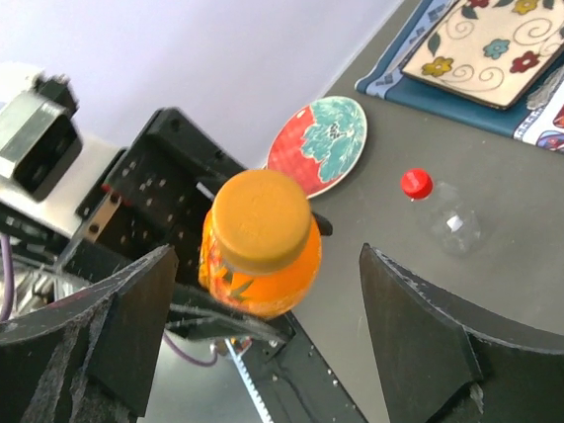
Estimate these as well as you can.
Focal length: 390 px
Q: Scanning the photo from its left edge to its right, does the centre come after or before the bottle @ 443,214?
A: before
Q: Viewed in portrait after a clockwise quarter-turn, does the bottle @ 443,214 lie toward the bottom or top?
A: bottom
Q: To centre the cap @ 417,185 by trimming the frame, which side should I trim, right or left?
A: left
